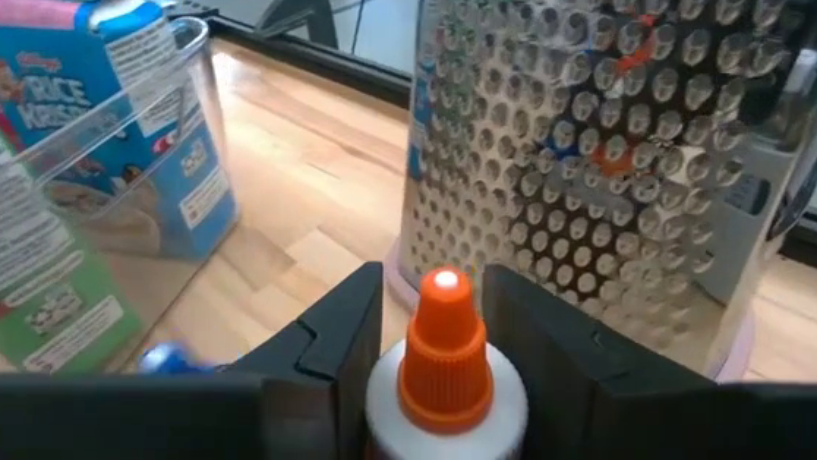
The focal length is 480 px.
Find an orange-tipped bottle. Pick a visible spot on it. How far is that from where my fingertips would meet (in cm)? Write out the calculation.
Where the fingertips would meet: at (443, 280), depth ≈ 10.9 cm
Orange-tipped bottle: at (445, 394), depth ≈ 6.9 cm
Ahead = object depth - fingertip depth = 6.9 - 10.9 = -4.0 cm
Right of the fingertips ≈ -0.4 cm
Down from the fingertips ≈ 1.0 cm
Distance = sqrt(ahead^2 + right^2 + down^2) = sqrt((-4.0)^2 + (-0.4)^2 + 1.0^2) = 4.1 cm
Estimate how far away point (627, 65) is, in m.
0.114
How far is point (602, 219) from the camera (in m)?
0.138
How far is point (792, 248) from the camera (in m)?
0.229
